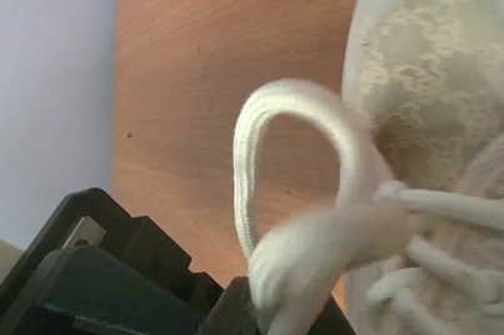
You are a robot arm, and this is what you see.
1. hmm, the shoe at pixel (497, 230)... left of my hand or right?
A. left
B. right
B
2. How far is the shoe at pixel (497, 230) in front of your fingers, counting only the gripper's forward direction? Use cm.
1.1 cm
